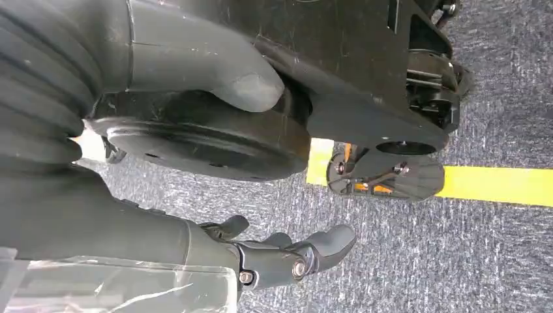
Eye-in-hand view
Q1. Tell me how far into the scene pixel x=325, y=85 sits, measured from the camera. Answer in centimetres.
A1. 14.3

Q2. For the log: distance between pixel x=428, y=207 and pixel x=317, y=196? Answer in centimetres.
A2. 24.1

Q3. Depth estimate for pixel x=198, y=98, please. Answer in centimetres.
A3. 11.2

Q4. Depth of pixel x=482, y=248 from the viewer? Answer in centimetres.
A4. 49.4

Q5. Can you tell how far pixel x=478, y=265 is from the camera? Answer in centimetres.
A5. 49.2

